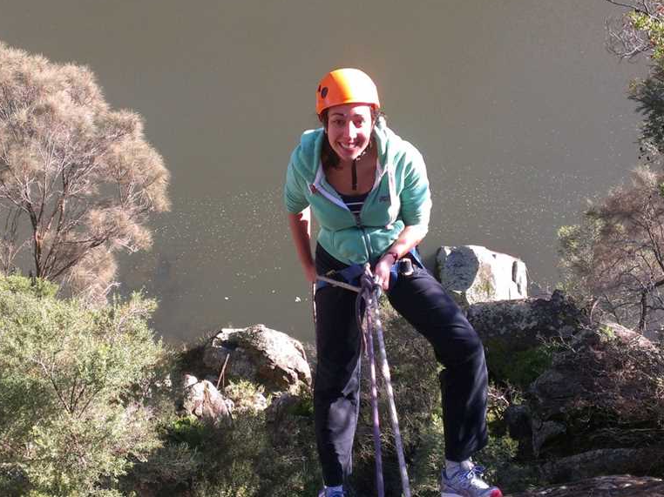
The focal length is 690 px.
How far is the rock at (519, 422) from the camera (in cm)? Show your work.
Edge pixels: (518, 404), (518, 440)
Real size ≈ 23.2 cm
Size in the image = 440 - 404 = 36 px
Depth = focal length * real size / size in the image = 690 * 23.2 / 36 = 444.7 cm
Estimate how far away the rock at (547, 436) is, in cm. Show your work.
Edge pixels: (532, 451), (564, 425)
Real size ≈ 24.5 cm
Size in the image = sqrt((564 - 532)^2 + (451 - 425)^2) = 41 px
Depth = focal length * real size / size in the image = 690 * 24.5 / 41 = 412.3 cm
